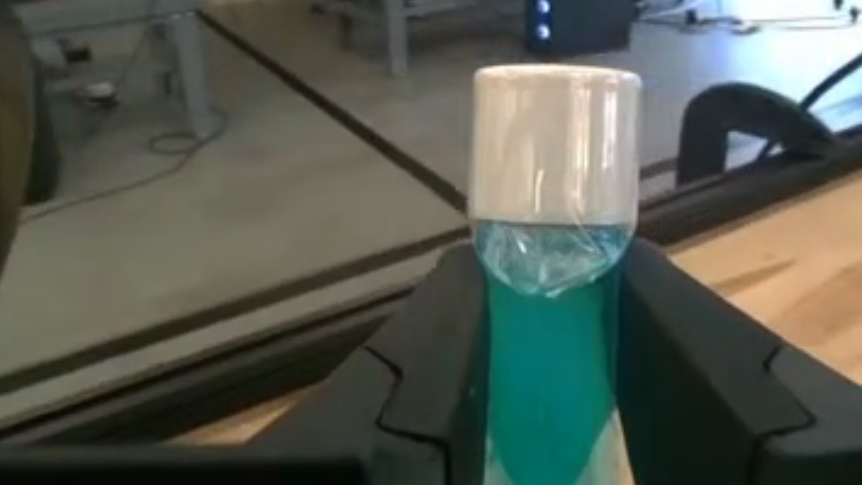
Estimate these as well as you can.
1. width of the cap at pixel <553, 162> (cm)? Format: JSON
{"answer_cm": 2.0}
